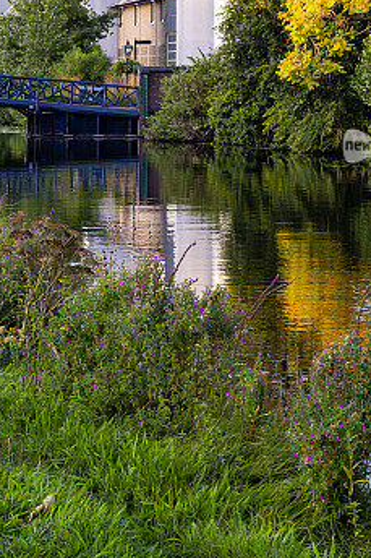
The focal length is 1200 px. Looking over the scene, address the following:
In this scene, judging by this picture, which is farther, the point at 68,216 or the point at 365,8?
the point at 365,8

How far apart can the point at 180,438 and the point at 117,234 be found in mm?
14567

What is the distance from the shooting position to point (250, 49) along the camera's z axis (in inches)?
1839

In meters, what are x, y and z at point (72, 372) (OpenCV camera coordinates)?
(-0.80, 0.65, 8.53)

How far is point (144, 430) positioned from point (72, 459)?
0.70 metres

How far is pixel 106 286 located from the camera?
9690 millimetres

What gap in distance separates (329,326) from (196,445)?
21.0 ft

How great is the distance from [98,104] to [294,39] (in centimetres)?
1837

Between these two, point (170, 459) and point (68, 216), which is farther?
point (68, 216)

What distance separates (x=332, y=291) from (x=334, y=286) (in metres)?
0.40

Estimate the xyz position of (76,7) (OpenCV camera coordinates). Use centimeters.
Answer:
(-614, -1529, 6644)

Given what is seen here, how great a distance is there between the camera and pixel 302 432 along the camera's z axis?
23.1ft

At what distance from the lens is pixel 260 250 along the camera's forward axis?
66.3 ft

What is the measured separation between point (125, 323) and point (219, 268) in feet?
30.9

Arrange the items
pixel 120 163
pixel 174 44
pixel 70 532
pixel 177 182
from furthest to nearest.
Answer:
pixel 174 44 > pixel 120 163 > pixel 177 182 > pixel 70 532

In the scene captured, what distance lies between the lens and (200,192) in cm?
3069

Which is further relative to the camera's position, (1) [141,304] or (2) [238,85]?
(2) [238,85]

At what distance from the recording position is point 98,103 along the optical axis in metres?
57.8

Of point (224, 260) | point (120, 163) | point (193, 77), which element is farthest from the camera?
point (193, 77)

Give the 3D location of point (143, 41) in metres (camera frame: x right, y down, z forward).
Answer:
(-2.40, -13.50, 67.33)

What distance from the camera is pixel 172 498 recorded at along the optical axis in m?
6.76

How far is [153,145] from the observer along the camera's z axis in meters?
53.4

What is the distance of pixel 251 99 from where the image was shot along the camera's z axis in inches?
1855
